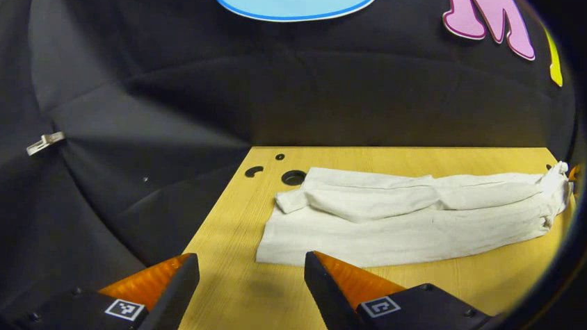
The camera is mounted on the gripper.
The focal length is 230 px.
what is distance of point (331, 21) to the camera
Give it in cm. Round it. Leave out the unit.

28

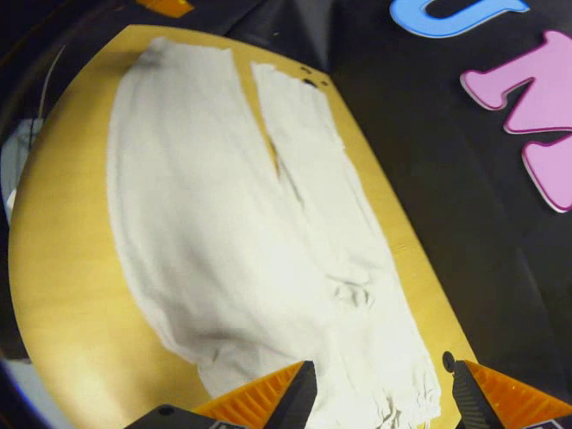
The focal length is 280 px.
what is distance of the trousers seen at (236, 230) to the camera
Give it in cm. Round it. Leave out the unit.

33

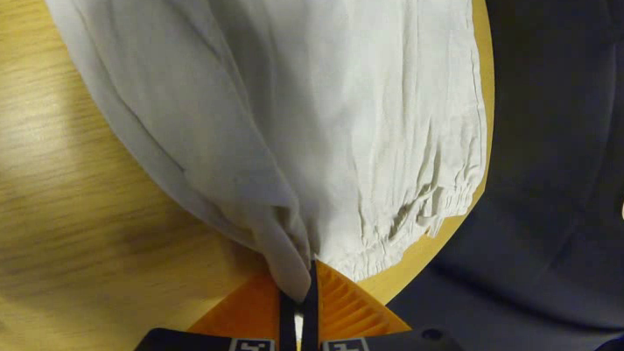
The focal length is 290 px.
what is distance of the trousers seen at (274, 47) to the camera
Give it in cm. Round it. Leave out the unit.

10

